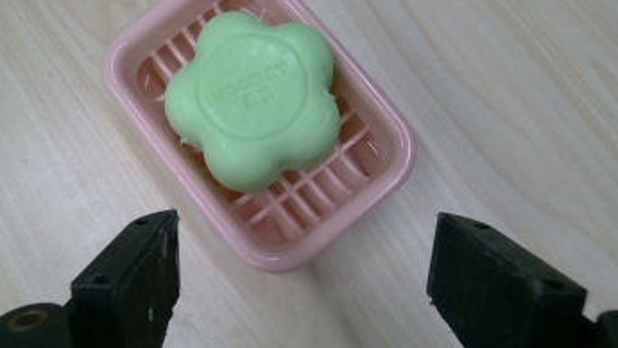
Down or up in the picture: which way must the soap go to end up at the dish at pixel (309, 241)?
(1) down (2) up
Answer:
1
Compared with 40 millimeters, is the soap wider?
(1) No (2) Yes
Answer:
2
